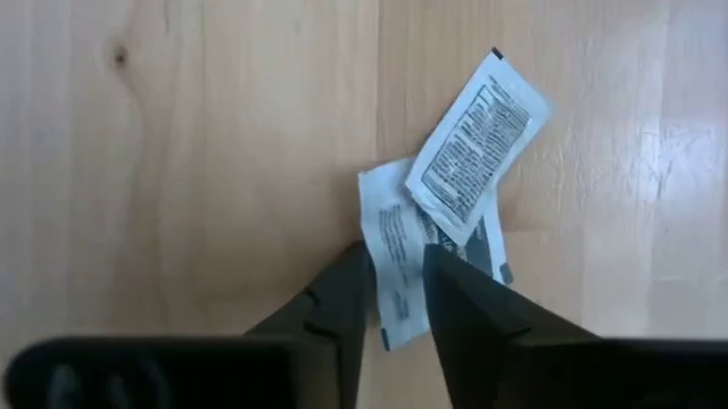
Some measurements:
> Is the camera more than 5.5 centimetres away from point <360, 297>? (yes/no)
yes
> Is the camera more than 4 centimetres away from point <344, 150>? (yes/no)
yes
> Is the camera more than 20 centimetres away from point <288, 125>? (yes/no)
no
> Is the camera more than 4 centimetres away from point <196, 192>? (yes/no)
yes
> Is the camera more than 5 centimetres away from point <328, 97>? (yes/no)
yes
> Is the camera more than 14 centimetres away from point <358, 257>? (yes/no)
no
> Judge whether point <556, 215> lies more than 30 centimetres away from the camera. (yes/no)
no
